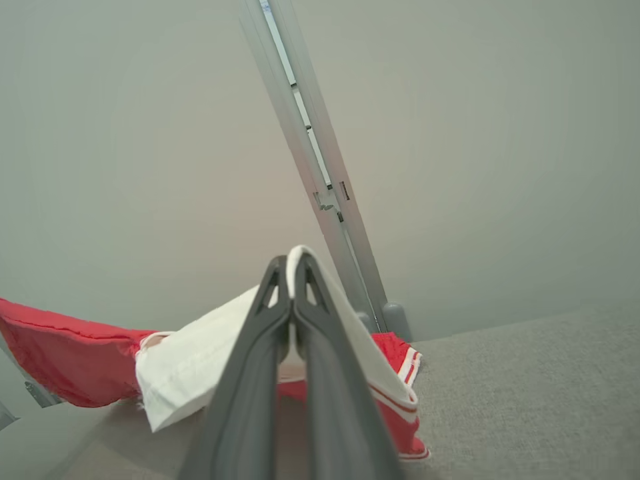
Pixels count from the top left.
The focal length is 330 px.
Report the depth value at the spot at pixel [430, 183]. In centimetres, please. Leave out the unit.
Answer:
56.8
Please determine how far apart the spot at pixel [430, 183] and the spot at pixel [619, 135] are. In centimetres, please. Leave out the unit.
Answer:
27.0
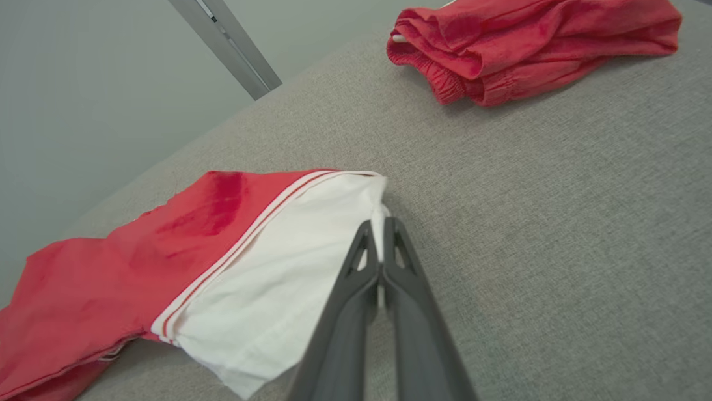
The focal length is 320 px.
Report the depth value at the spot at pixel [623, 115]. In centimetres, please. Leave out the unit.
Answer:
17.9
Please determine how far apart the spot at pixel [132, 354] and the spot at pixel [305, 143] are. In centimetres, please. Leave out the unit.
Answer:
20.9
